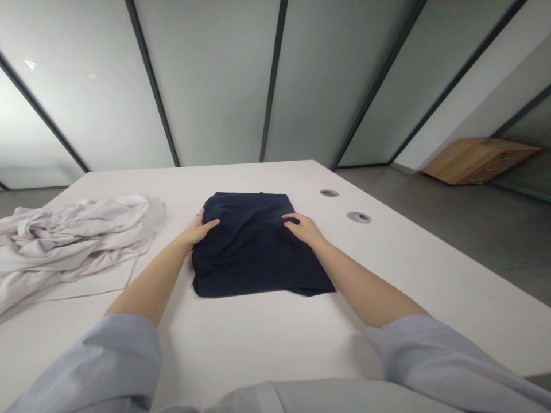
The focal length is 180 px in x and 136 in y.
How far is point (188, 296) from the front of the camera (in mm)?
327

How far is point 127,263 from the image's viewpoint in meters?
0.356

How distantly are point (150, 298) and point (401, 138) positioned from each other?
3.299 m

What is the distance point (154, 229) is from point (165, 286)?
0.240 metres

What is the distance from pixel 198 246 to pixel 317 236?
0.292 meters

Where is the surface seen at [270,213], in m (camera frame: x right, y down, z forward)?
(-0.017, 0.027, 0.570)

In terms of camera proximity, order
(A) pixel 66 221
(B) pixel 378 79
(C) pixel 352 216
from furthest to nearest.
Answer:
(B) pixel 378 79 → (C) pixel 352 216 → (A) pixel 66 221

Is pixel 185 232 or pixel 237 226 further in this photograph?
pixel 237 226

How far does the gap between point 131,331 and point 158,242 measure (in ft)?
0.888

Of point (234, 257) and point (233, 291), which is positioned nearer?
point (233, 291)

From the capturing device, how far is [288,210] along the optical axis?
600 mm

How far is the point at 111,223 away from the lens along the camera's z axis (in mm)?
361

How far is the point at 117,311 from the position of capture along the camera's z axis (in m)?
0.224

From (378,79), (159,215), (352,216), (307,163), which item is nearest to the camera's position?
(159,215)

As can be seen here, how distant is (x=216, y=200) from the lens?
594 millimetres

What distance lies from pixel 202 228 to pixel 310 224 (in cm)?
27.4

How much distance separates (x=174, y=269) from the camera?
323 mm

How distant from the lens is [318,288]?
0.403m

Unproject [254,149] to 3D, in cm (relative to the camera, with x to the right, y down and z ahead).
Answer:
(-23.8, -85.3, 203.2)

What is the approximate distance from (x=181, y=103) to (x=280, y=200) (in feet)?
5.525

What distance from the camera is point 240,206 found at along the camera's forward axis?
22.62 inches

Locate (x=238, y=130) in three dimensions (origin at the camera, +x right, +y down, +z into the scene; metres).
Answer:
(-0.376, -1.036, 1.814)
